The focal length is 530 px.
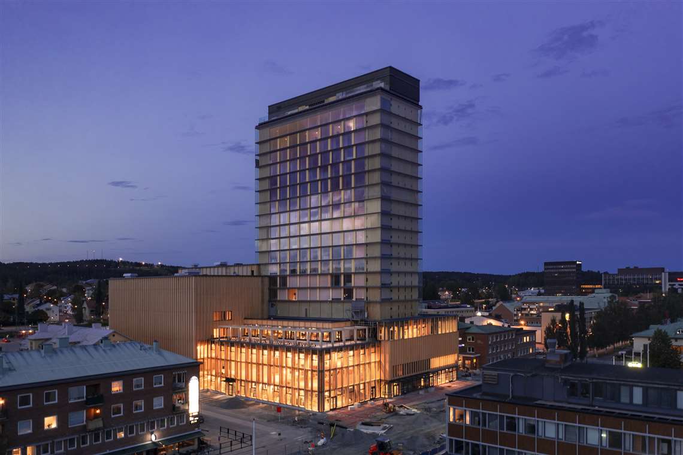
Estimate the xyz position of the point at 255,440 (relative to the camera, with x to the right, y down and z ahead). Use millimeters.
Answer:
(-11405, 28255, 70938)

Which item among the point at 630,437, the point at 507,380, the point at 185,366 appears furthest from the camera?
the point at 185,366

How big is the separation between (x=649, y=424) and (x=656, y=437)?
1.18 m

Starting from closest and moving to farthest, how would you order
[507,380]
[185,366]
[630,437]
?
[630,437]
[507,380]
[185,366]

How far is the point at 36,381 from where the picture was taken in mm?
58250

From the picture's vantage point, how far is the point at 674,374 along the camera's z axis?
172 feet

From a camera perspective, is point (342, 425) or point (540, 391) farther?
point (342, 425)

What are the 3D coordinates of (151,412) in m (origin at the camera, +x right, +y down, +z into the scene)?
(-23.79, 23.19, 66.88)

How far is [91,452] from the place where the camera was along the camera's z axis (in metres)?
61.2

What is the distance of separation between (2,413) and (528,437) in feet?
176

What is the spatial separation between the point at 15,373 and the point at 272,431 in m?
33.4

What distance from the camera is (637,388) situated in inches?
1981

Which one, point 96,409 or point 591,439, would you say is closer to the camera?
point 591,439

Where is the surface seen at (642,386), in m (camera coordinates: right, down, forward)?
(28.13, 14.86, 49.97)

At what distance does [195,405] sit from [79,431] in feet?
47.2

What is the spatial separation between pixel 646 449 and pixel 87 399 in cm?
5794

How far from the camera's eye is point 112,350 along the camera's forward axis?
228ft

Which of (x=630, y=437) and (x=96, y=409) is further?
(x=96, y=409)

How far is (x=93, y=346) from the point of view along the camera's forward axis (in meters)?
69.1

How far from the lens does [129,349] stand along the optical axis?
70.9 meters

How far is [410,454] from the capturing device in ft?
214

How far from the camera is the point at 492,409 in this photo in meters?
55.3

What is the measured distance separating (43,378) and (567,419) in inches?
2177
